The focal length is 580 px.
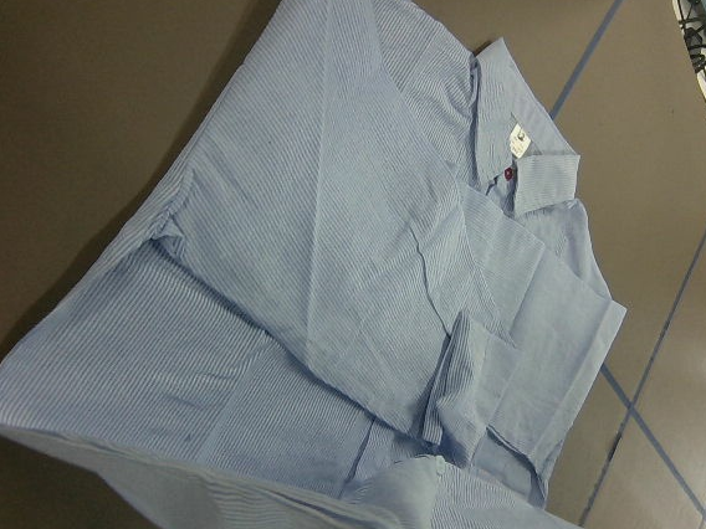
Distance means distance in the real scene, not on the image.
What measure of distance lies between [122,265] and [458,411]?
29.6 centimetres

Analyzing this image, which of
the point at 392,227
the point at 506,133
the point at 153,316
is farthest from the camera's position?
the point at 506,133

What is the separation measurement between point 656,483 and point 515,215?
21.49 inches

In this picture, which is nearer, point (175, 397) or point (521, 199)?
point (175, 397)

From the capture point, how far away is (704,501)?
0.968 m

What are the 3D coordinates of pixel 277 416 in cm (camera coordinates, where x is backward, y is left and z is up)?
(-40.4, 5.2, -10.6)

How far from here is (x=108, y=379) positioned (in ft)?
1.085

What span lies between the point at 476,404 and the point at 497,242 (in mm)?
148

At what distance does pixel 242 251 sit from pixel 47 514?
185 millimetres

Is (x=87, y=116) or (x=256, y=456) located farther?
(x=256, y=456)

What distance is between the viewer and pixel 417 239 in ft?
1.484

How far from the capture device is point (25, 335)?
304 millimetres

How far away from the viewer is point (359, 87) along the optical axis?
422mm

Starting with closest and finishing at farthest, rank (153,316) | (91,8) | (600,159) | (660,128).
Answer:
(91,8) → (153,316) → (600,159) → (660,128)

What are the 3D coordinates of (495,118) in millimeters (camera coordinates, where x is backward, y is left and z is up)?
(-518, -128, 131)

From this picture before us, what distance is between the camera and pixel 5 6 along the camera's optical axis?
282 millimetres

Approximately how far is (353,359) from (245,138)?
17.9cm

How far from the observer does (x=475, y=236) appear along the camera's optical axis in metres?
0.505

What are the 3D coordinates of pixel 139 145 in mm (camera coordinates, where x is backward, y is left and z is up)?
(-331, 122, 68)

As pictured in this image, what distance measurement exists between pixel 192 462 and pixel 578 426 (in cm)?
48.5

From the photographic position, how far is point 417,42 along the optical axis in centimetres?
45.1

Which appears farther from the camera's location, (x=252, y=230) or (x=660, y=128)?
(x=660, y=128)

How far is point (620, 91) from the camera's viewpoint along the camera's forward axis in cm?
65.0
